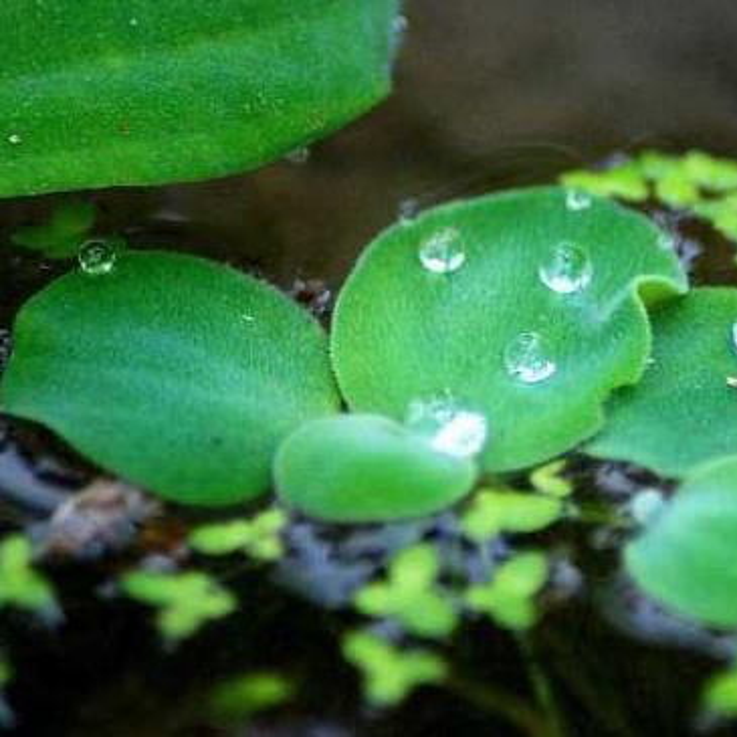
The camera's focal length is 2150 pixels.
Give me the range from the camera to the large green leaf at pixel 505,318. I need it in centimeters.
14.8 cm.

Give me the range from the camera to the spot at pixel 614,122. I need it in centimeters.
18.1 cm.

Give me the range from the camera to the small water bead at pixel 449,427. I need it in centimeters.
14.2 cm.

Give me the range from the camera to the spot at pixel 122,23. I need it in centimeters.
15.0 cm.

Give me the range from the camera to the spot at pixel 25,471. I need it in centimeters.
14.3 cm.

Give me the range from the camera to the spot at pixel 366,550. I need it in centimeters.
13.9 cm.

